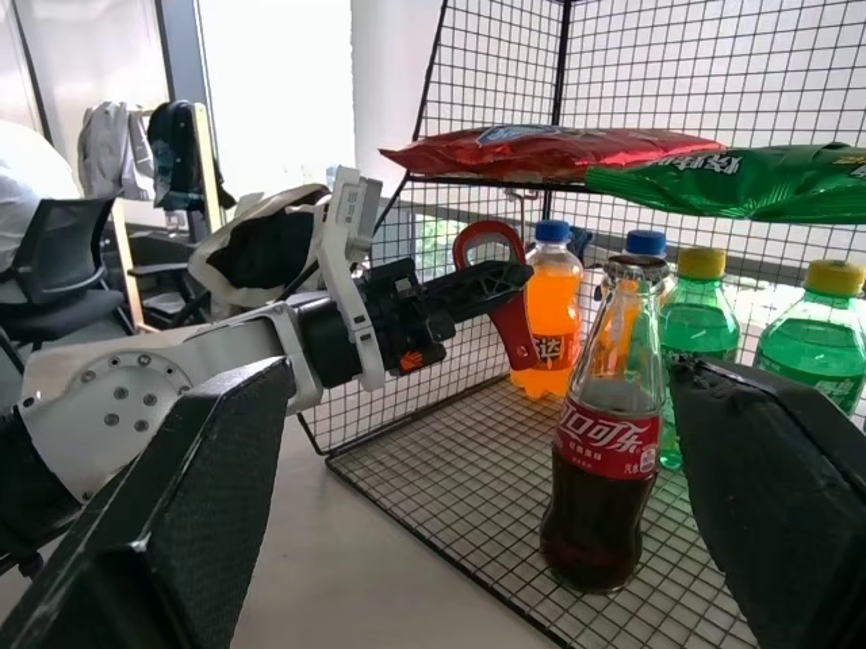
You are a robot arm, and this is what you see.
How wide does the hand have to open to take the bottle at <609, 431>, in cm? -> About 4.7 cm
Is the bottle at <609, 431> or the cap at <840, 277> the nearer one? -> The bottle
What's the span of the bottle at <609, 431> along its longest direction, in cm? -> About 17.6 cm
